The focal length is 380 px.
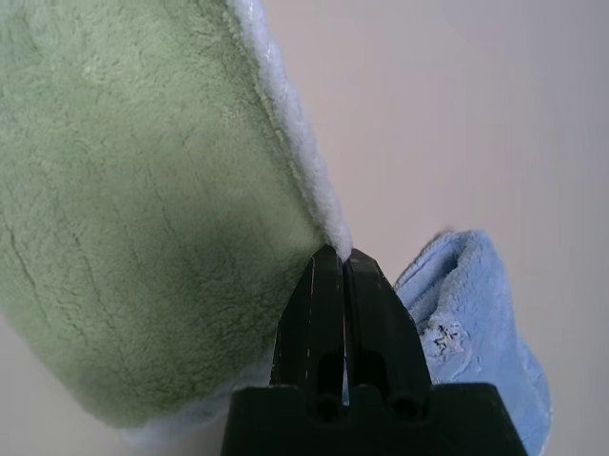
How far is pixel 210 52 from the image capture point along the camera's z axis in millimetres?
131

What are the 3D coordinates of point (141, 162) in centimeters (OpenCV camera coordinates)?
(-5.5, -2.3, 12.9)

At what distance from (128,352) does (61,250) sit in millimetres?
43

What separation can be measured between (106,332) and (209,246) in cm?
4.7

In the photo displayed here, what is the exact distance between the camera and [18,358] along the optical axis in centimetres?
12.2

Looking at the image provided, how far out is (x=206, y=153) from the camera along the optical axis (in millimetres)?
137

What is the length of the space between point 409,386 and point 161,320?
9.3cm

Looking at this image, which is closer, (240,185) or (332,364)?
(332,364)

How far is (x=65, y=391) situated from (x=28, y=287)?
40 millimetres

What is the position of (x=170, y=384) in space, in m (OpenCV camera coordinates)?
(-0.049, 0.058, 0.139)

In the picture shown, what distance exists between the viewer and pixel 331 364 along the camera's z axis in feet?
0.281

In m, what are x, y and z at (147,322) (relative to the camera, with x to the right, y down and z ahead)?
(-0.055, 0.033, 0.133)

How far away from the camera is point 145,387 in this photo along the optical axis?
137 mm

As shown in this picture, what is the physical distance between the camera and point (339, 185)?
19.7cm

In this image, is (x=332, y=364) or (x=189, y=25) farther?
(x=189, y=25)

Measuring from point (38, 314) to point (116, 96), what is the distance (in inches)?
3.02

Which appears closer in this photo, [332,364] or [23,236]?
[332,364]

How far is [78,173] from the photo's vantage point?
0.124 metres

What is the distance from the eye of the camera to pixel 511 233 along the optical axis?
1.012 ft

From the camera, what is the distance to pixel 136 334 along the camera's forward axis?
133 mm

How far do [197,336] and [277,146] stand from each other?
0.259ft
